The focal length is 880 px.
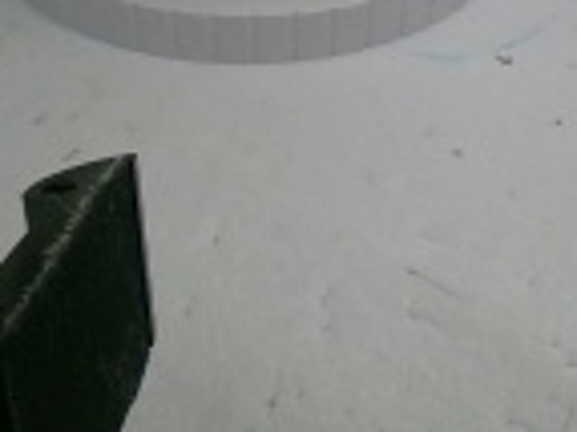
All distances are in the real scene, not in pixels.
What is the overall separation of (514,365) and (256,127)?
8.5cm

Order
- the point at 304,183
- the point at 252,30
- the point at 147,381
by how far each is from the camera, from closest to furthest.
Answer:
the point at 147,381
the point at 304,183
the point at 252,30

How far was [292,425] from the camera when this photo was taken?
0.164m

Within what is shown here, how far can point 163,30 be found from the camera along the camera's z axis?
227 mm

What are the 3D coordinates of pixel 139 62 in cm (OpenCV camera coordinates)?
(-3.7, -3.9, 22.9)

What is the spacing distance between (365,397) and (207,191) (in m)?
0.062

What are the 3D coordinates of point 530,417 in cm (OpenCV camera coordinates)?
(4.7, 3.9, 16.5)

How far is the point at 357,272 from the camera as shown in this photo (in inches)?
7.36

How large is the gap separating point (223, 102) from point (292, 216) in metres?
0.040

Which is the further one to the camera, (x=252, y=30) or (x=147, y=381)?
(x=252, y=30)

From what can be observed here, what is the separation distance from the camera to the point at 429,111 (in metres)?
0.219

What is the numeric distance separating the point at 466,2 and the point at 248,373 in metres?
0.132

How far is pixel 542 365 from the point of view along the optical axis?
0.565ft

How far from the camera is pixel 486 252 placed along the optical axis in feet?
0.624

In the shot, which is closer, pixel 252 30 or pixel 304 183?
pixel 304 183

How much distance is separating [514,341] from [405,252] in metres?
0.031

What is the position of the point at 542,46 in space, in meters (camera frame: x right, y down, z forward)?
(0.069, -0.046, 0.235)

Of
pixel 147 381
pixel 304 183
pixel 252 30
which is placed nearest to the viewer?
pixel 147 381

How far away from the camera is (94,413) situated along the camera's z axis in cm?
9.3

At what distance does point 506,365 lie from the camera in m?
0.172

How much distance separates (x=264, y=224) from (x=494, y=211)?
0.052 m

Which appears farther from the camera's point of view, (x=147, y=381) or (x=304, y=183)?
(x=304, y=183)

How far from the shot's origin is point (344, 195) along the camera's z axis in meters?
0.201
